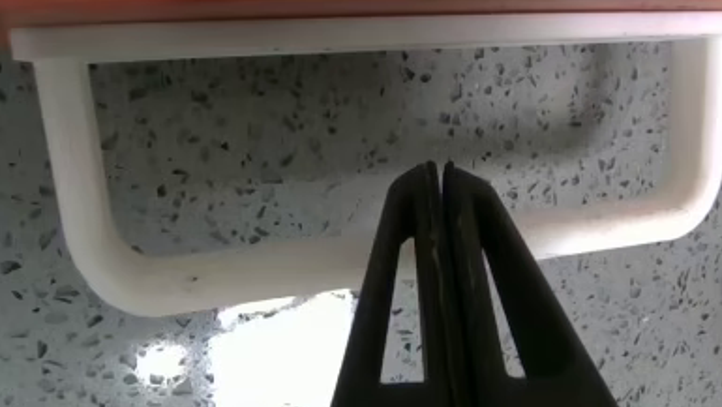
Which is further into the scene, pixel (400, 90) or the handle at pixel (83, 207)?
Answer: pixel (400, 90)
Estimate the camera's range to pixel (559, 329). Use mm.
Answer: roughly 80 mm
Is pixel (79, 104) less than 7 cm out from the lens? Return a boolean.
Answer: false
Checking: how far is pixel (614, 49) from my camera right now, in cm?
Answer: roughly 18.2 cm
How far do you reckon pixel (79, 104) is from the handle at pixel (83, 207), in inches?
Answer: roughly 0.7 in
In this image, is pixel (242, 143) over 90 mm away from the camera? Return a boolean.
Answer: true
